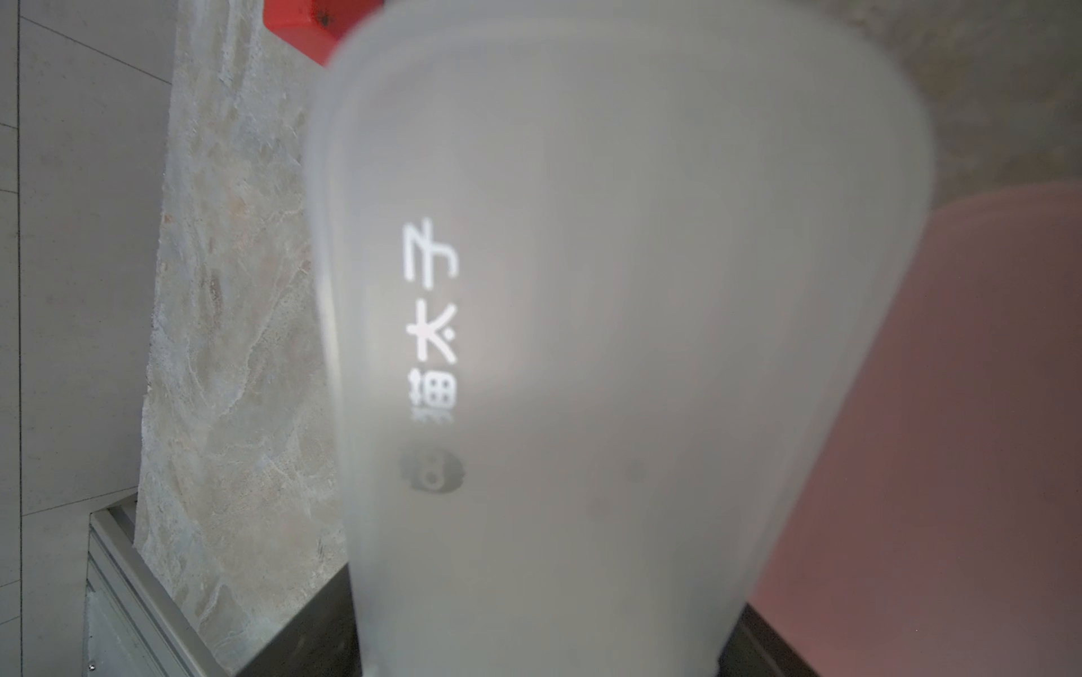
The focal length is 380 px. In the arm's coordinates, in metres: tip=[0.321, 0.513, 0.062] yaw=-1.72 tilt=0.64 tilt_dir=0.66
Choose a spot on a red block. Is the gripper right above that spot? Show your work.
Red block: pixel (310, 24)
Spot straight below the gripper: (580, 513)
Gap right in the image ≈ -0.087 m
Gap up in the image ≈ 0.158 m
Image right, in the arm's axes = (cos(yaw), sin(yaw)) = (cos(-1.72), sin(-1.72)) = (-0.149, -0.989)
Image up, in the arm's axes = (-sin(yaw), cos(yaw)) = (0.989, -0.149)
Move = gap right × image right + gap up × image up = -0.087 × (-0.149, -0.989) + 0.158 × (0.989, -0.149) = (0.169, 0.063) m
Target = tip + move = (0.321, 0.513) + (0.169, 0.063) = (0.490, 0.576) m
Distance to move = √(0.169² + 0.063²) = 0.180 m
Lined up (within 0.02 m)? 0.180 ≥ 0.02, so no
